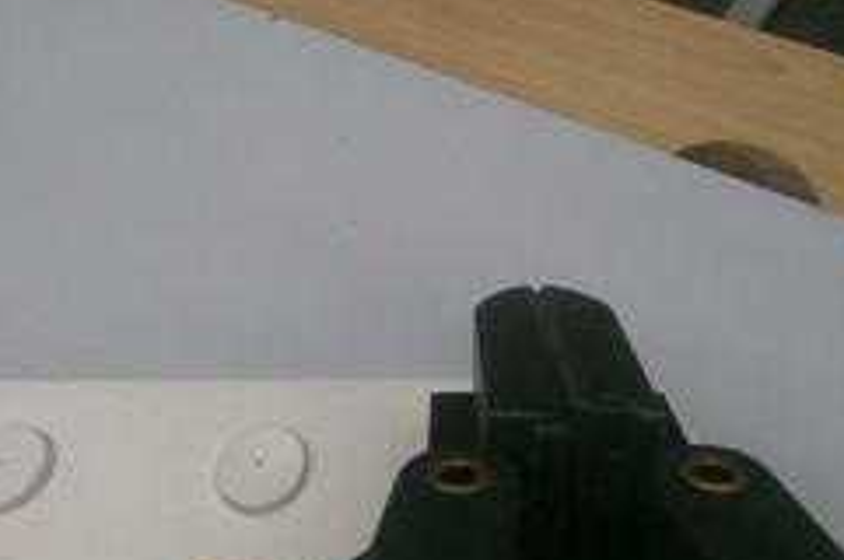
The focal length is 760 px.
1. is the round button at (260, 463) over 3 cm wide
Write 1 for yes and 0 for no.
0
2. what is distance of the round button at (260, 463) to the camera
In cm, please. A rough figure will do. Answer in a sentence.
The image puts the round button at (260, 463) at a depth of 12 cm.
